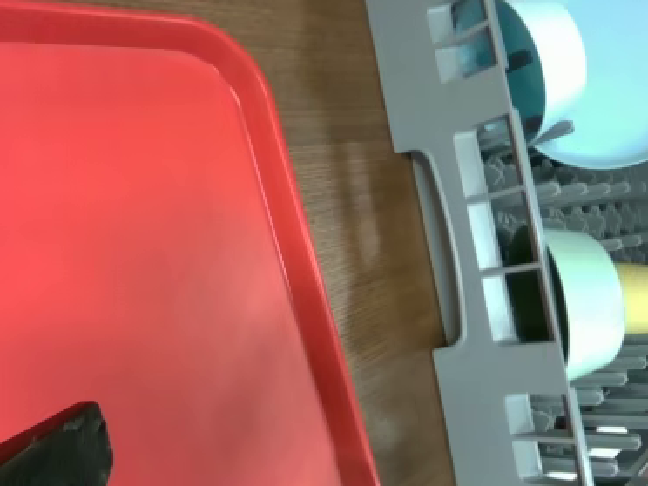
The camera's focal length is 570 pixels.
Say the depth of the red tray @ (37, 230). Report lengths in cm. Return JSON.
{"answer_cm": 26.0}
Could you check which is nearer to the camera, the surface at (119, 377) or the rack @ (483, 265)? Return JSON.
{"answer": "surface at (119, 377)"}
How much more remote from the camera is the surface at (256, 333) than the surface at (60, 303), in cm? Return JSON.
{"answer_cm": 6.2}
